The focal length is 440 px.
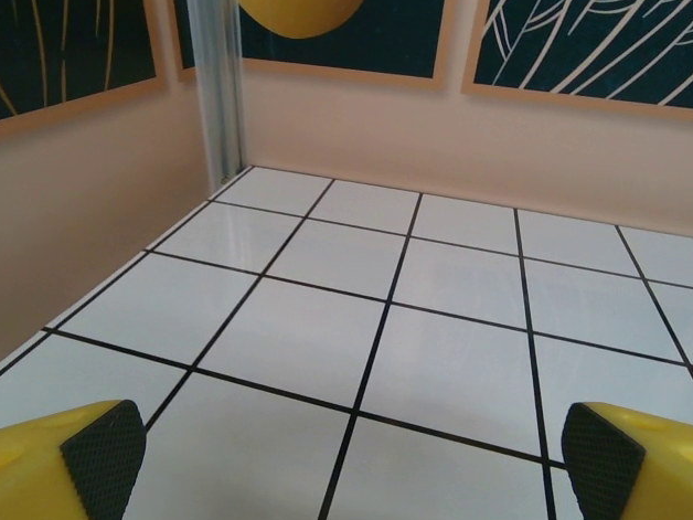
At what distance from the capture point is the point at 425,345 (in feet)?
0.936

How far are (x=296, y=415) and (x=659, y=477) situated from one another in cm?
19.1

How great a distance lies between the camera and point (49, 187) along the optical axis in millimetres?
314

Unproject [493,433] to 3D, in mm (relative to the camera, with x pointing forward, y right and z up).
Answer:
(231, 79, -92)

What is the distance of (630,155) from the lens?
1.430 feet

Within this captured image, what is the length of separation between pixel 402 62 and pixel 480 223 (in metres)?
0.186

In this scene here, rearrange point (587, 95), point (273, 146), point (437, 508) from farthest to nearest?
point (273, 146) → point (587, 95) → point (437, 508)

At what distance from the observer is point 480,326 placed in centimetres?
30.3

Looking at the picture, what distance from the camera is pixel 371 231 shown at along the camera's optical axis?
407 millimetres

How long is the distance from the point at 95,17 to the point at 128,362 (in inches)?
10.62

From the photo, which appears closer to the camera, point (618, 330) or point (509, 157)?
point (618, 330)

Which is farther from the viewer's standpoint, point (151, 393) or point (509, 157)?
point (509, 157)

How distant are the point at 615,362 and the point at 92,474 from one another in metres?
0.300

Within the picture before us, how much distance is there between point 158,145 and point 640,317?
0.441m

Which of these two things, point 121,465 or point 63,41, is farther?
point 63,41

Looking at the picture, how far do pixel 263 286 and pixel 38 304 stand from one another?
0.168 metres

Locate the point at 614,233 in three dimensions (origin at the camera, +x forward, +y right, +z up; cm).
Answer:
(42.9, 26.5, 2.6)

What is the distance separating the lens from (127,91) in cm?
37.9

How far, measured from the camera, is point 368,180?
1.724ft

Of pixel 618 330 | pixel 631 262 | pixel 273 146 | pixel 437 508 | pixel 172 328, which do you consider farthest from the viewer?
pixel 273 146

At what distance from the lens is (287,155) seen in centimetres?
53.7

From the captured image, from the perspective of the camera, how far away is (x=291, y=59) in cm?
48.0

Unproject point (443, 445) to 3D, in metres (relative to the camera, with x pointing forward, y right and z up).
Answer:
(0.223, 0.050, -0.096)
